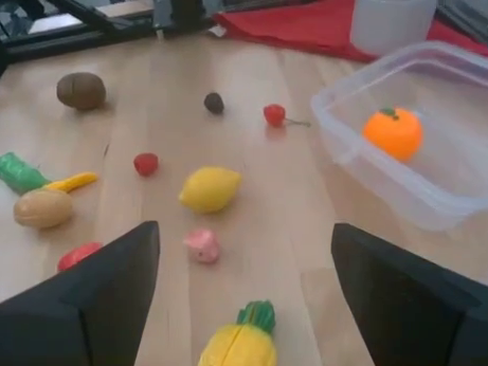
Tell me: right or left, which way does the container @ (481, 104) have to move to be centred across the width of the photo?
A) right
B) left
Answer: B
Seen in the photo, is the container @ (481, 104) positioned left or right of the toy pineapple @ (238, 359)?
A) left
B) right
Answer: B
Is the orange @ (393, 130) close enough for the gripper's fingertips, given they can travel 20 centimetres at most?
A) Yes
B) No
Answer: B
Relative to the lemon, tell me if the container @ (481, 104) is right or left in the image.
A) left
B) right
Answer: B
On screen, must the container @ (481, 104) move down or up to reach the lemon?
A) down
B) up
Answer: A
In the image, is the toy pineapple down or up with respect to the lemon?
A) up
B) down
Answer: B
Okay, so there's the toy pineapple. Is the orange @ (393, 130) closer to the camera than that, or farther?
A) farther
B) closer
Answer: A
